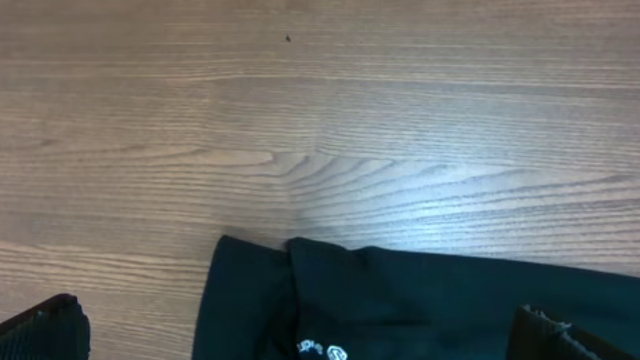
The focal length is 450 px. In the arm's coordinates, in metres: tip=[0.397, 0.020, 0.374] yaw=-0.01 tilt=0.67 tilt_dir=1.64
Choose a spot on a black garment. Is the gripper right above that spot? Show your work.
Black garment: pixel (408, 311)
Going straight down, the gripper lands at: (317, 273)
Offset right in the image ≈ 0.090 m
Offset up in the image ≈ -0.035 m
Image right, in the arm's axes = (cos(yaw), sin(yaw)) = (cos(-0.01), sin(-0.01)) = (1.000, -0.010)
Image up, in the arm's axes = (-sin(yaw), cos(yaw)) = (0.010, 1.000)
Move = offset right × image right + offset up × image up = 0.090 × (1.000, -0.010) + (-0.035) × (0.010, 1.000) = (0.090, -0.036) m
New position = tip + move = (0.397, 0.020) + (0.090, -0.036) = (0.487, -0.016) m
Distance to move = √(0.090² + (-0.036)²) = 0.097 m
Lined up (within 0.02 m)? 0.097 ≥ 0.02, so no
